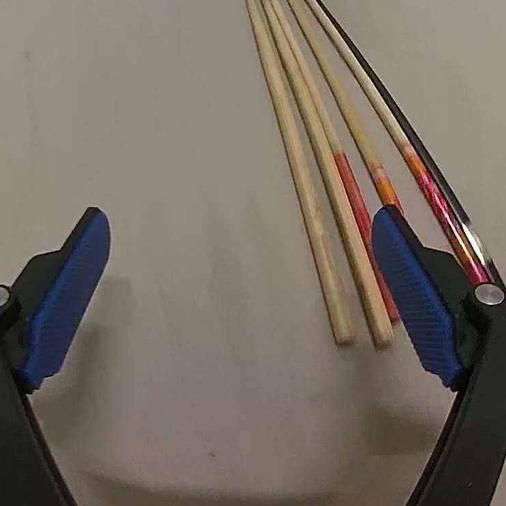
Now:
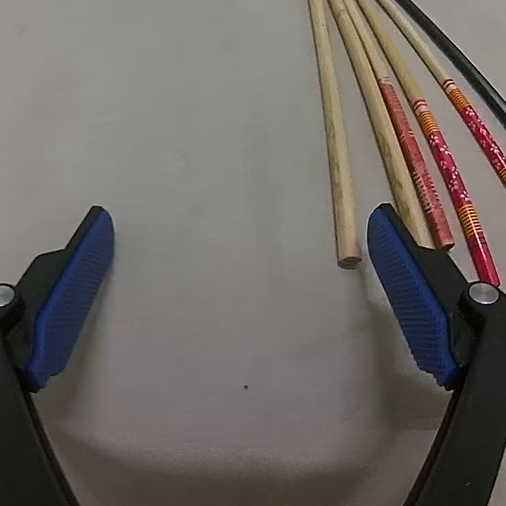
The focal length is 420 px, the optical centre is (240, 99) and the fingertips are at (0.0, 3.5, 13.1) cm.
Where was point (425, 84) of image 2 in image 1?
[383, 147]
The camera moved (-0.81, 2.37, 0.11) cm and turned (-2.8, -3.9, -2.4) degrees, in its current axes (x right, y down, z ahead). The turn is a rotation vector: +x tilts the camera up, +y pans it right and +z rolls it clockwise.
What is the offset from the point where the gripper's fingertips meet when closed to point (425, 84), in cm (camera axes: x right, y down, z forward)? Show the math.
In image 1: (383, 147)
Lens distortion: too large to triangulate
Depth ≈ 19.3 cm
Right of the camera ≈ 9.2 cm
Down from the camera ≈ -0.8 cm
From the fingertips = (right, down, depth) − fingertips = (9.2, -0.8, 19.3) − (0.0, 3.5, 13.1) = (9.2, -4.3, 6.2) cm
Between the fingers? no
